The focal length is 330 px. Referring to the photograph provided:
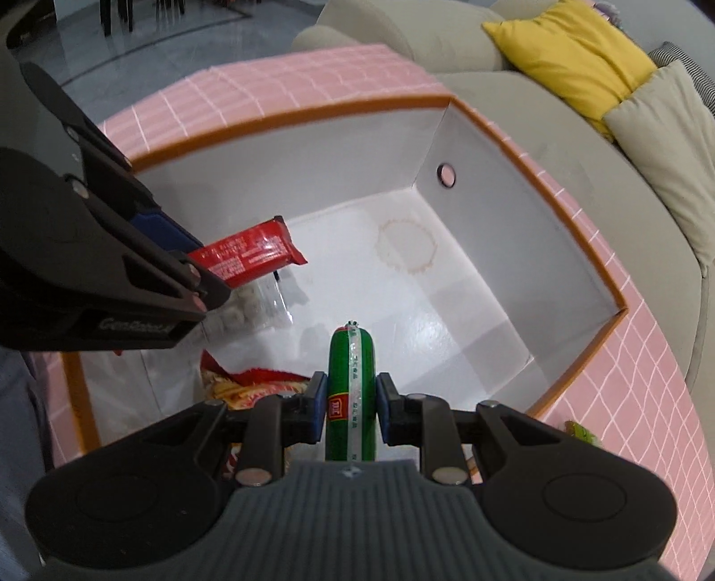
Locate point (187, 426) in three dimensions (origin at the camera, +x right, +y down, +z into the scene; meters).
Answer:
(-0.044, 0.033, 0.077)

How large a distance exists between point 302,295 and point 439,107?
0.189 metres

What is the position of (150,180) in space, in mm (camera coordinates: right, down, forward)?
(-121, -72, 165)

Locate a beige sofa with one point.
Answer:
[536, 116]

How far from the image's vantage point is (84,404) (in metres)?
0.101

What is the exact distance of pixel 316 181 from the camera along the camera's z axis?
10.03 inches

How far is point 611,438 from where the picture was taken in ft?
0.809

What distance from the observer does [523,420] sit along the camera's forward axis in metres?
0.077

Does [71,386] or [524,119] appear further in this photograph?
[524,119]

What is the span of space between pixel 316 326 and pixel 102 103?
4.980 ft

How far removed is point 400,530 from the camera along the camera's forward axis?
0.043 metres

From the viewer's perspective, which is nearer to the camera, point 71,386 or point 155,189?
point 71,386

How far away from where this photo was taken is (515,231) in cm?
23.8

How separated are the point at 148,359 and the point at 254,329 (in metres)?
0.086

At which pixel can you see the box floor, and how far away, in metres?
(425,286), 0.279 metres

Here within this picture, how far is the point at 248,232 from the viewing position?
0.181 meters

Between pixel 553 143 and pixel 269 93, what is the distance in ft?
1.520

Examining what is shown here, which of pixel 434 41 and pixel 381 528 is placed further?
pixel 434 41

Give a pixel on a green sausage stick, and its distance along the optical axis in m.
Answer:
(352,380), 0.133 m

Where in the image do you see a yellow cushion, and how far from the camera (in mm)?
[568, 58], 513 mm

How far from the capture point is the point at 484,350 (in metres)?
0.263

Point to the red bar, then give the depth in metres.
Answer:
(250, 255), 0.178 metres
